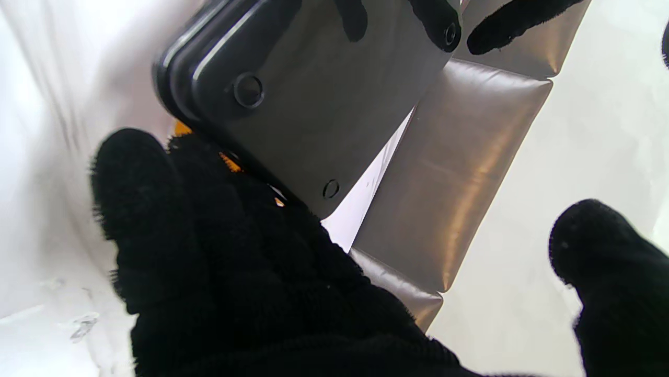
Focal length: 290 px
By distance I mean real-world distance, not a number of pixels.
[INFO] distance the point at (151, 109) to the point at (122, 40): 1.4 inches.
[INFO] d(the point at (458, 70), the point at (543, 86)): 5.4 inches.
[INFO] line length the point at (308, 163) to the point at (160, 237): 3.0 inches.
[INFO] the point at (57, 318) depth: 6.1 inches.
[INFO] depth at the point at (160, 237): 3.0 inches.
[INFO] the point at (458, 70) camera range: 20.2 inches.
